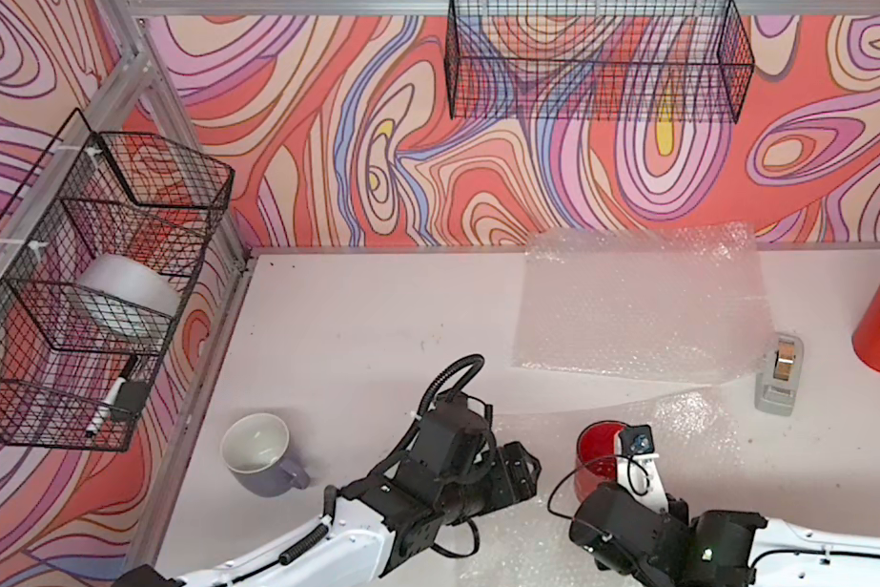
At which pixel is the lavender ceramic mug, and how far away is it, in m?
(255, 449), 0.979 m
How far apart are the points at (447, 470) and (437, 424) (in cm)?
5.0
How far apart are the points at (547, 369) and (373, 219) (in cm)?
42.2
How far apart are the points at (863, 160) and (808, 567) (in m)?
0.83
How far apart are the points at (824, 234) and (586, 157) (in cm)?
46.8
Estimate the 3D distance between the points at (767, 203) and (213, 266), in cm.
95.7
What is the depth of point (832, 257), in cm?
124.9
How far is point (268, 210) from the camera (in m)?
1.19
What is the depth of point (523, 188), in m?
1.18
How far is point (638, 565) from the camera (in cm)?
60.1
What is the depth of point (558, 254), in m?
1.20
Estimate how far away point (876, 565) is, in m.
0.50
